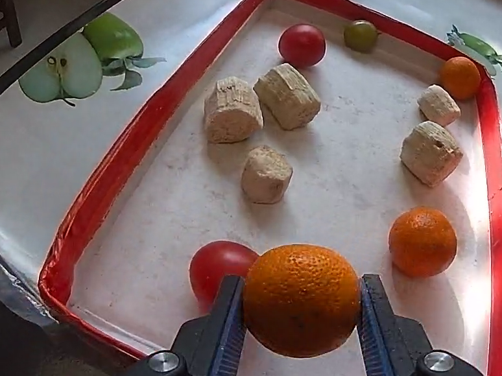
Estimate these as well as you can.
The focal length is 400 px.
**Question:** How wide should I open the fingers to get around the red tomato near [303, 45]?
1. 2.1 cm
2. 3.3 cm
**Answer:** 2.

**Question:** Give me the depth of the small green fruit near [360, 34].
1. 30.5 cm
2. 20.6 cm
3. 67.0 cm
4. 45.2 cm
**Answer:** 1.

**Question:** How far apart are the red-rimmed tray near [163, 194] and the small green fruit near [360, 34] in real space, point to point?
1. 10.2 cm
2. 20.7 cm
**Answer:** 2.

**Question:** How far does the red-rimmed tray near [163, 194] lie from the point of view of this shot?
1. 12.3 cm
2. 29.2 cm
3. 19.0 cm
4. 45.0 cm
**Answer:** 3.

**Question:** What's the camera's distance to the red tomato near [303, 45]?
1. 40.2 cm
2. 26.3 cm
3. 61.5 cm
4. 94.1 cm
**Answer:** 2.

